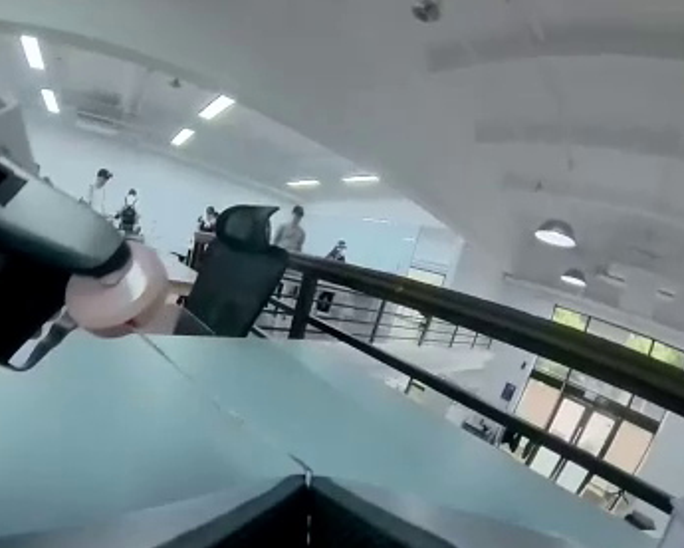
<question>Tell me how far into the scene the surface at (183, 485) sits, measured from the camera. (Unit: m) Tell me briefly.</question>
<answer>The range from the camera to the surface at (183, 485) is 0.23m.</answer>
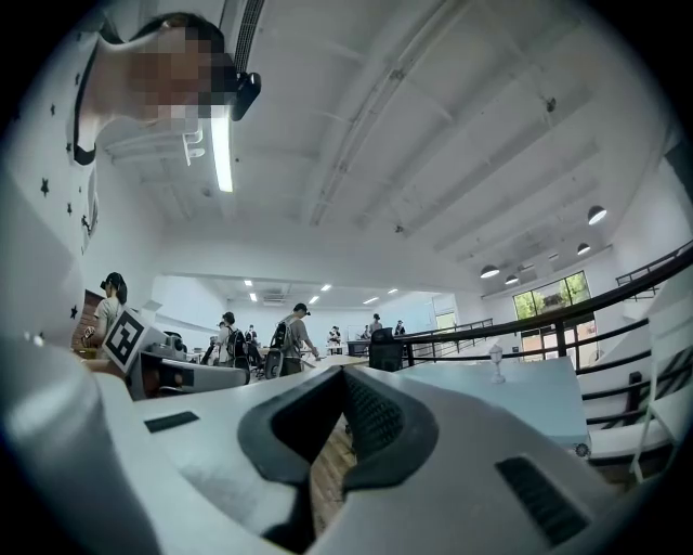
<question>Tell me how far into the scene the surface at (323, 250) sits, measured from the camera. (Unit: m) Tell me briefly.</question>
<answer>The range from the camera to the surface at (323, 250) is 3.27m.</answer>
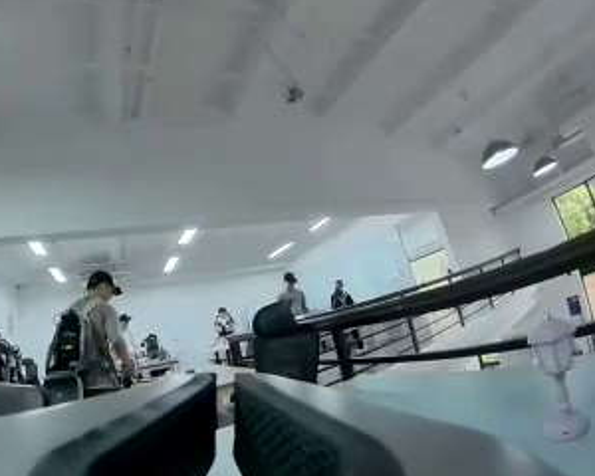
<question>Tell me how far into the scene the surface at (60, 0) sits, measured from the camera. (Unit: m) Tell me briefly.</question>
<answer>The range from the camera to the surface at (60, 0) is 1.34m.</answer>
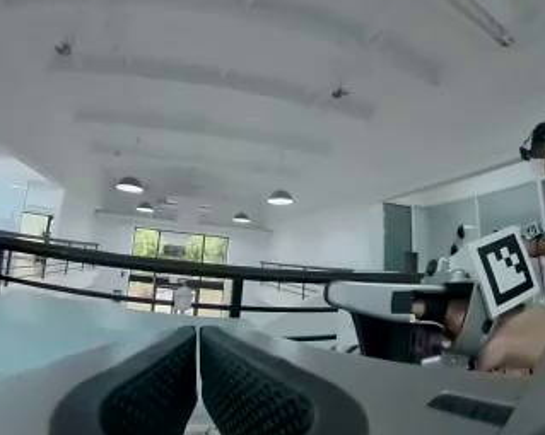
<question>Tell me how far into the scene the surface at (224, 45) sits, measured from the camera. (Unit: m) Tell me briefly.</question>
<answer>The range from the camera to the surface at (224, 45) is 2.89m.</answer>
